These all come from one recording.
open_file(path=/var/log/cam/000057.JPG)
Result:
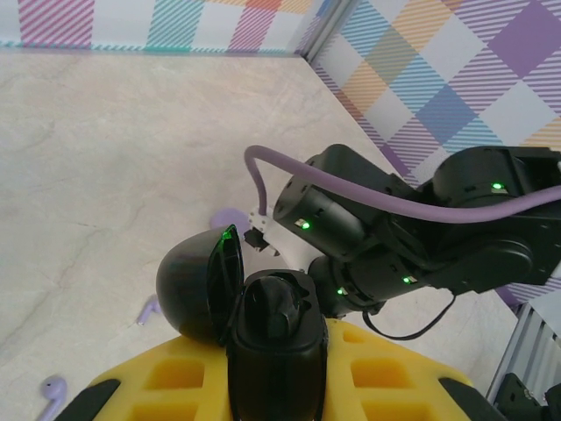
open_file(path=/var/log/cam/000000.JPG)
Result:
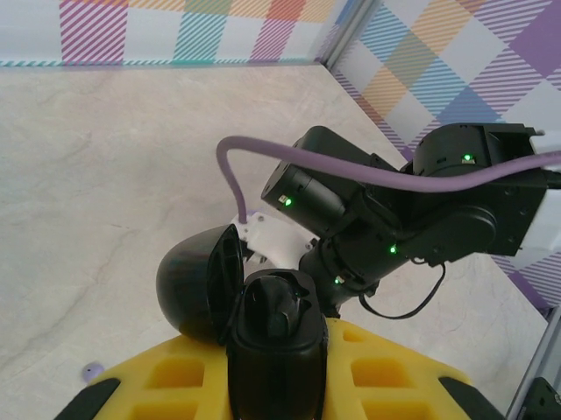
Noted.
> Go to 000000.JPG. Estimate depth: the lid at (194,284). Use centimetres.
6.7 centimeters or so.
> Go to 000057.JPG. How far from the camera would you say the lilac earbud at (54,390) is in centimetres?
Roughly 26.5 centimeters from the viewpoint.
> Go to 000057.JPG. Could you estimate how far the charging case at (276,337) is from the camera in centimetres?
The depth is 6.8 centimeters.
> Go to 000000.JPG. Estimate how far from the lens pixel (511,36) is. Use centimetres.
Around 61.0 centimeters.
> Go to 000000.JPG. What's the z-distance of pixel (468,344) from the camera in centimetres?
Roughly 50.6 centimeters.
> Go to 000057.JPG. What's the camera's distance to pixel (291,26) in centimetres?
Depth: 75.2 centimeters.
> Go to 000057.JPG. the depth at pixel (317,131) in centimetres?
66.1 centimeters, roughly.
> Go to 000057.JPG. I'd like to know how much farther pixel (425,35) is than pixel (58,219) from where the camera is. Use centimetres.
Close to 34.2 centimeters.
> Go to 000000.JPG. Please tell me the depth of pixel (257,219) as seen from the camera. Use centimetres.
Estimated at 33.8 centimeters.
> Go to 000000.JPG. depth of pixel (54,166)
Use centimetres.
It's 38.8 centimeters away.
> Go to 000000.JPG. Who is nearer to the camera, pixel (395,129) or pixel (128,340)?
Pixel (128,340) is closer to the camera.
